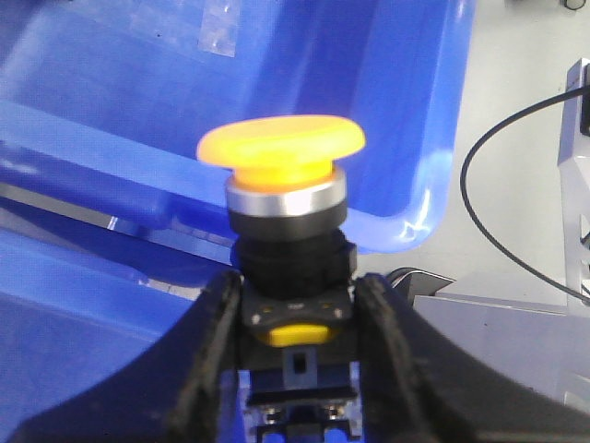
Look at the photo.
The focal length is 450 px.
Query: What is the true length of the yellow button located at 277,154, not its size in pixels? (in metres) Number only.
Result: 0.037
